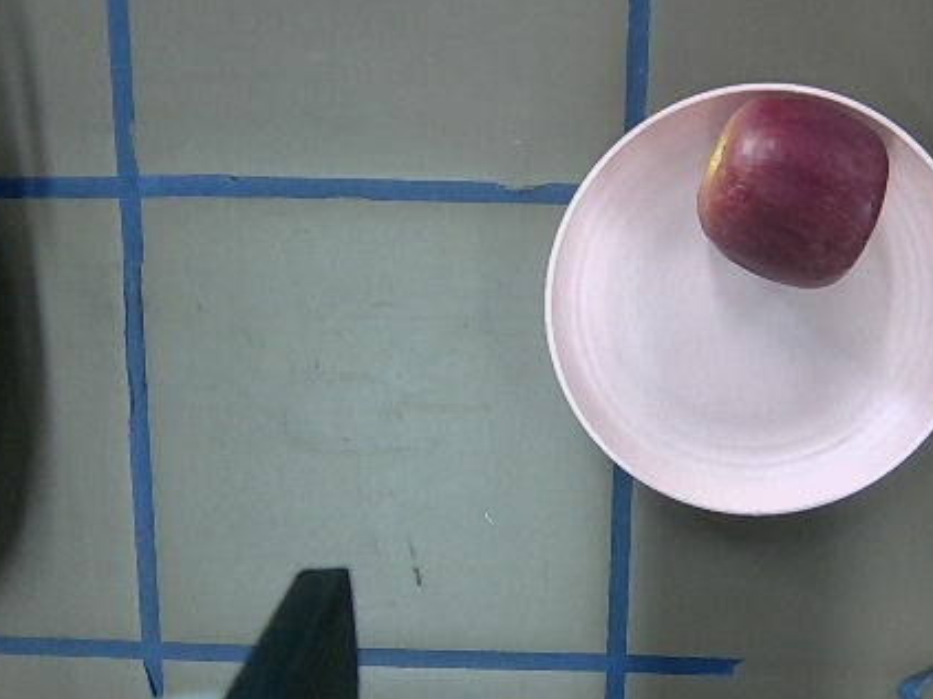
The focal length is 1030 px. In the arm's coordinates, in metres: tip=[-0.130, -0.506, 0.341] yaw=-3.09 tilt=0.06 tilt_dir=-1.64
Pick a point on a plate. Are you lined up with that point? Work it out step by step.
Plate: pixel (748, 393)
Where the gripper would land: (623, 324)
Offset right in the picture ≈ 0.059 m
Offset up in the picture ≈ -0.034 m
Picture right, in the arm's axes = (cos(yaw), sin(yaw)) = (cos(-3.09), sin(-3.09)) = (-0.999, -0.052)
Picture up, in the arm's axes = (-sin(yaw), cos(yaw)) = (0.052, -0.999)
Move = offset right × picture right + offset up × picture up = 0.059 × (-0.999, -0.052) + (-0.034) × (0.052, -0.999) = (-0.061, 0.031) m
Goal = tip + move = (-0.130, -0.506) + (-0.061, 0.031) = (-0.191, -0.475) m
Distance to move = √((-0.061)² + 0.031²) = 0.068 m
Lined up (within 0.02 m)? 0.068 ≥ 0.02, so no
